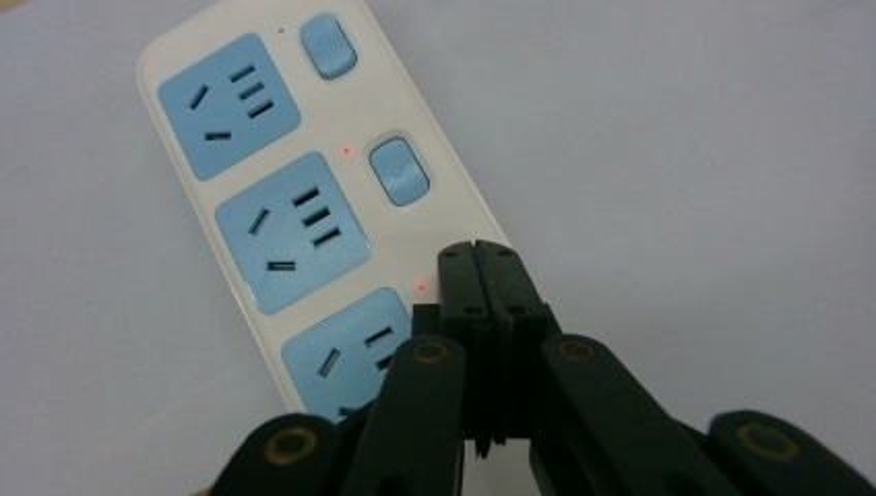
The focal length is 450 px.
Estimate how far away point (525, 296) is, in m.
0.083
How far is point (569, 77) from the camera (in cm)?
14.8
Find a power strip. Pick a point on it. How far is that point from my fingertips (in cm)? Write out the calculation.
Where the fingertips would meet: pixel (476, 278), depth: about 11.4 cm
Power strip: pixel (329, 189), depth: about 12.1 cm
Forward = object depth - fingertip depth = 12.1 - 11.4 = 0.7 cm
Right of the fingertips: about -3.9 cm
Down from the fingertips: about -2.3 cm
Total distance = sqrt(forward^2 + right^2 + down^2) = sqrt(0.7^2 + (-3.9)^2 + (-2.3)^2) = 4.6 cm
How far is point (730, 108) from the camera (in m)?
0.142
